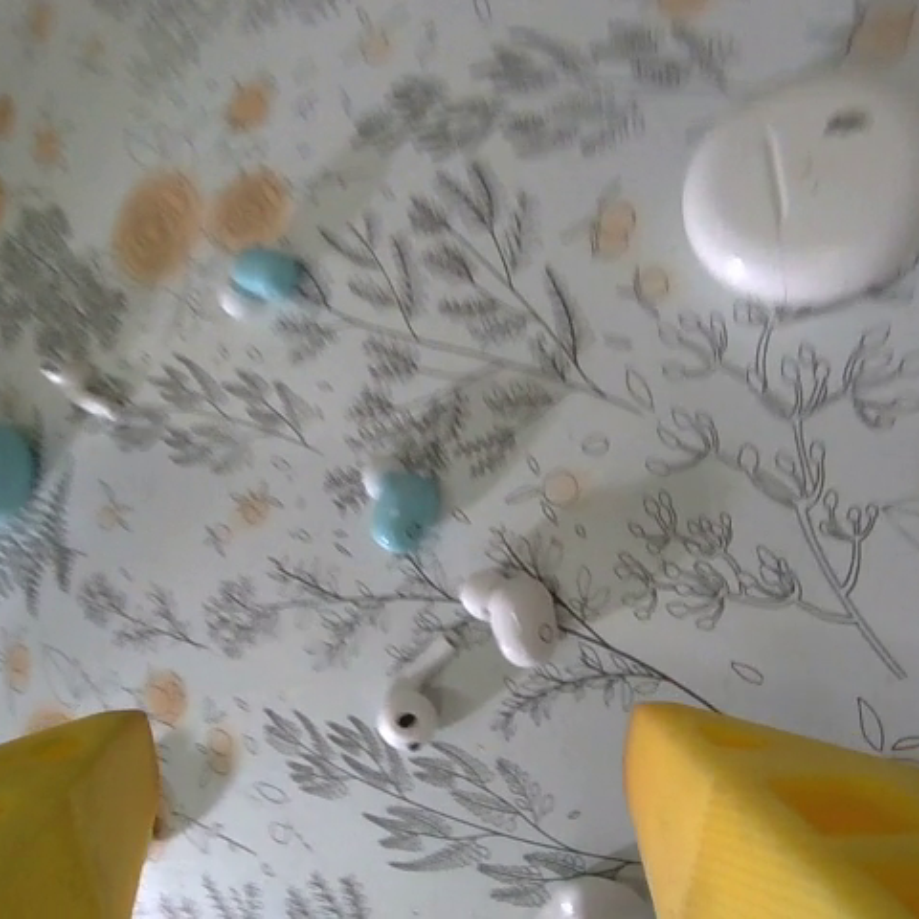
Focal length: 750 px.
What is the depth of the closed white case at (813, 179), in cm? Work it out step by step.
True size ~ 4.5 cm
Endpoints: (776, 95), (862, 291)
Size in the image = sqrt((862 - 776)**2 + (291 - 95)**2) = 214 px
Distance = focal length * true size / size in the image = 750 * 4.5 / 214 = 15.8 cm
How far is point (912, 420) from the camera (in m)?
0.156
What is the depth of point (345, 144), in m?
0.231
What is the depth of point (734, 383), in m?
0.173
